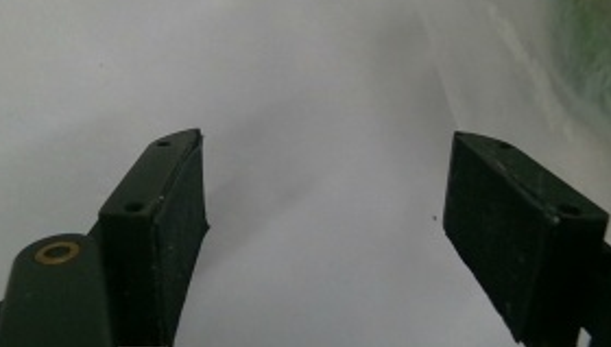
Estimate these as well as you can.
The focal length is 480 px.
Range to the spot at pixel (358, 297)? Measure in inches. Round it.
~6 in
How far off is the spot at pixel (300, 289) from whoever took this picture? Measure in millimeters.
~144 mm
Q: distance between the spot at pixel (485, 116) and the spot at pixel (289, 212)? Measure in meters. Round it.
~0.09 m
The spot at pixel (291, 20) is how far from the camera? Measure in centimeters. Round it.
~17 cm
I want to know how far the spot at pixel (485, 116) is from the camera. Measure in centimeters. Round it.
~19 cm
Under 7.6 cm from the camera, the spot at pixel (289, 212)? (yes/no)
No
